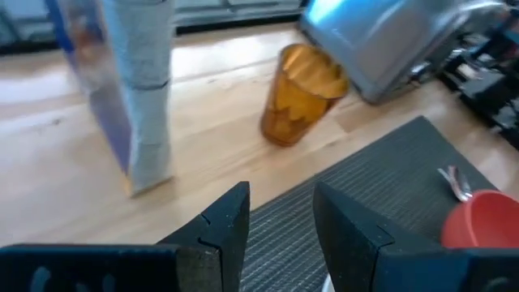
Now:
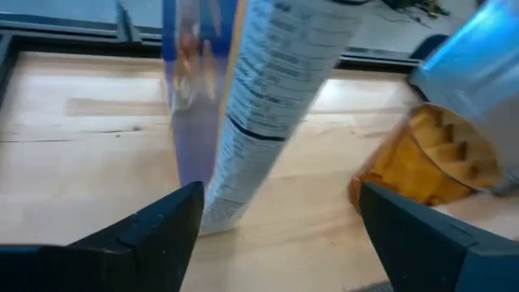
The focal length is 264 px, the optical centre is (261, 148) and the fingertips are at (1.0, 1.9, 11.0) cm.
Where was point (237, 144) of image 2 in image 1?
[133, 99]
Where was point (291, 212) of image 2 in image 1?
[216, 155]
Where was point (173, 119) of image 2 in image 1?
[91, 103]
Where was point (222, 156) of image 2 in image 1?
[130, 110]
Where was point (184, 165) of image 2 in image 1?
[111, 133]
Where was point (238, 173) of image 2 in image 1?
[144, 116]
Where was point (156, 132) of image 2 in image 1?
[79, 120]
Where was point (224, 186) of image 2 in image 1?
[140, 131]
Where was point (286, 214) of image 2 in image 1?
[213, 158]
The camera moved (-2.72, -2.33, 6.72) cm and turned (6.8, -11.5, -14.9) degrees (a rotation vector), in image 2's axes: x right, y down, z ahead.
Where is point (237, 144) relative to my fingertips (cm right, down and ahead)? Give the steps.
Same point in image 1: (133, 99)
Lens distortion: small
With the camera's turn undone = (133, 99) rotated by (-6.8, 11.5, 14.9) degrees = (206, 111)
Parallax in y = 111 − 144 = -33 px
Pixels from centre = 111 − 148 = -37 px
Depth = (focal length × move down − pixels from centre × move ahead) / parallax = (264 × (-2.33) − (-37) × 6.72) / (-33) = (-615.12 − (-248.64)) / (-33) = -366.48 / (-33) = 11.1 cm
Right of the camera = (x − centre x) × depth / focal length = (237 − 261) × 11.1 / 264 = -1.0 cm
Down from the camera = (y − centre y) × depth / focal length = (144 − 148) × 11.1 / 264 = -0.2 cm
From the fingertips = (right, down, depth) − fingertips = (-1.0, -0.2, 11.1) − (1.0, 1.9, 11.0) = (-2.0, -2.1, 0.1) cm
Between the fingers? no
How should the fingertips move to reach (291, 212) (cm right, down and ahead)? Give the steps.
Same point in image 1: (216, 155)
Lens distortion: small
With the camera's turn undone = (216, 155) rotated by (-6.8, 11.5, 14.9) degrees = (264, 181)
Parallax in y = 181 − 212 = -31 px
Pixels from centre = 181 − 148 = 33 px
Depth = (focal length × move down − pixels from centre × move ahead) / parallax = (264 × (-2.33) − 33 × 6.72) / (-31) = (-615.12 − 221.76) / (-31) = -836.88 / (-31) = 27.0 cm
Right of the camera = (x − centre x) × depth / focal length = (291 − 261) × 27.0 / 264 = 3.1 cm
Down from the camera = (y − centre y) × depth / focal length = (212 − 148) × 27.0 / 264 = 6.5 cm
From the fingertips = (right, down, depth) − fingertips = (3.1, 6.5, 27.0) − (1.0, 1.9, 11.0) = (2.1, 4.6, 16.0) cm
Between the fingers? no
